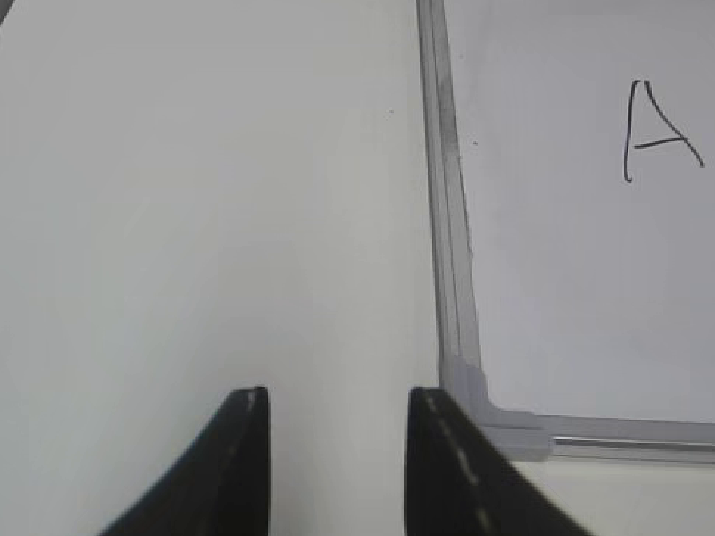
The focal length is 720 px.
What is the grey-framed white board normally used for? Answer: writing and drawing
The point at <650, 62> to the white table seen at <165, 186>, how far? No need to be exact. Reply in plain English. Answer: The estimated distance from the white table seen at <165, 186> to the point at <650, 62> is 14 inches.
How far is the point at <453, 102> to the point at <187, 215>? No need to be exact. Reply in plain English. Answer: From the point at <453, 102> to the point at <187, 215> it is 8 inches.
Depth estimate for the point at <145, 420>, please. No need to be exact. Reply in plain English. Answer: The depth of the point at <145, 420> is 14 inches.
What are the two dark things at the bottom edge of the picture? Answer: gripper fingers
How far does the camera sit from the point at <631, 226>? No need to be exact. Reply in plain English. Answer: The point at <631, 226> sits 17 inches from the camera.
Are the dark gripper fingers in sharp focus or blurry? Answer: blurry
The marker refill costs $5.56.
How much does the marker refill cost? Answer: $5.56
